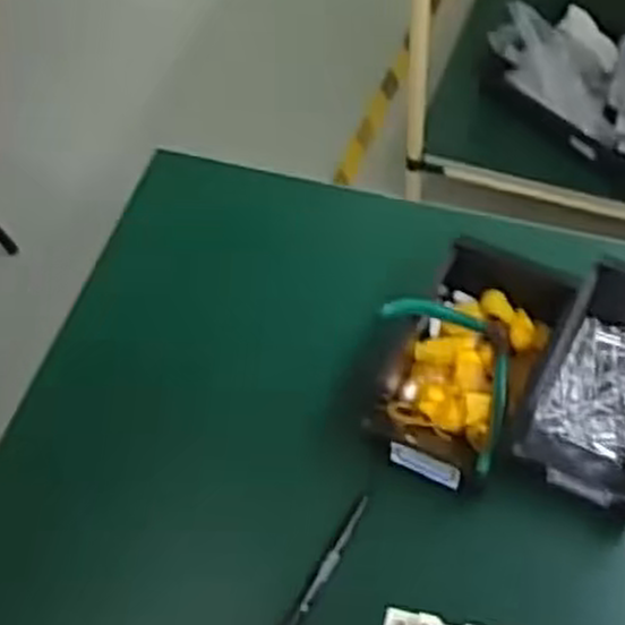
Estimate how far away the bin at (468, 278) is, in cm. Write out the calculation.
Edges: (550, 266), (425, 477)
Real size ≈ 18.4 cm
Size in pixels = √((550 − 425)² + (477 − 266)²) = 245 px
Focal length ≈ 900 px
Depth = focal length × real size / size in pixels = 900 × 18.4 / 245 = 67.6 cm
